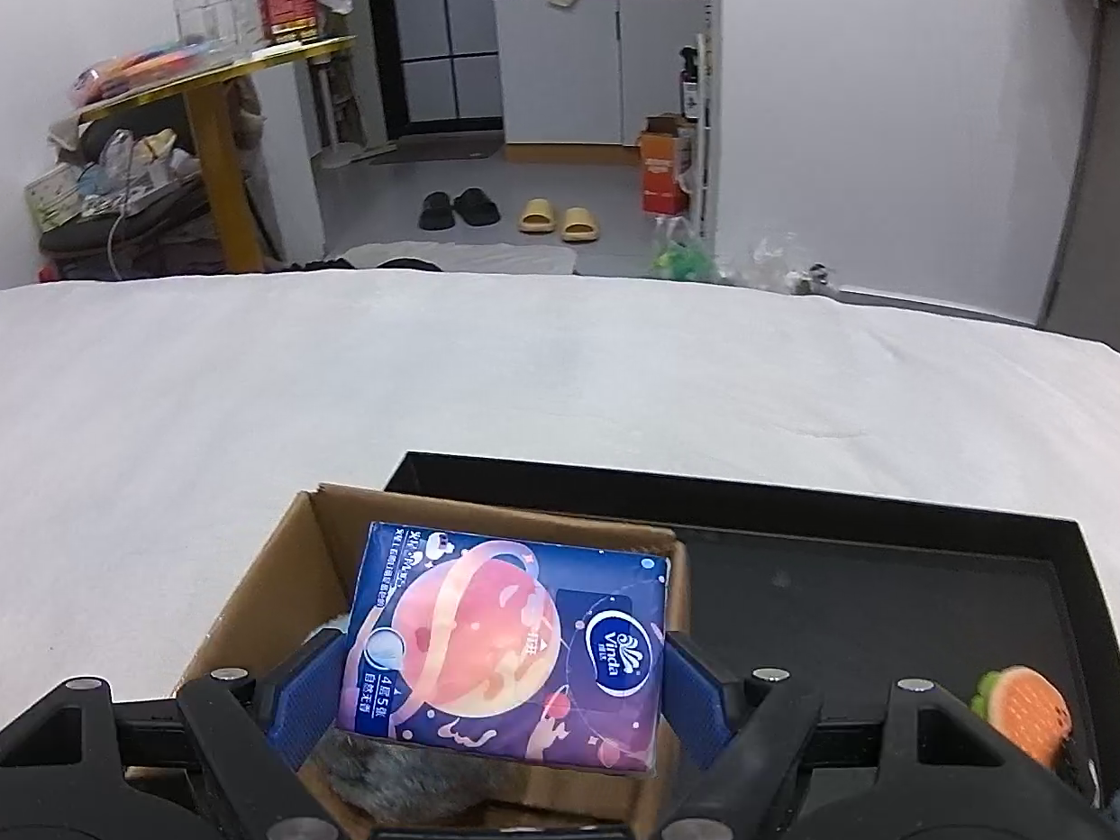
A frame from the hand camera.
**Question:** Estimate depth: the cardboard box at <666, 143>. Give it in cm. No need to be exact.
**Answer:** Approximately 184 cm.

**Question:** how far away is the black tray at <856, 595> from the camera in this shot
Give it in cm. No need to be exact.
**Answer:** 31 cm or so.

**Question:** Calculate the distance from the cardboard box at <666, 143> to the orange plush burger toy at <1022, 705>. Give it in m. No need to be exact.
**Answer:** Around 1.99 m, point to point.

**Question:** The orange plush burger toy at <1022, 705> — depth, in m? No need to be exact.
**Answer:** It's about 0.22 m away.

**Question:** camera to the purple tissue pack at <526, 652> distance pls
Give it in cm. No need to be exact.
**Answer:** Roughly 12 cm.

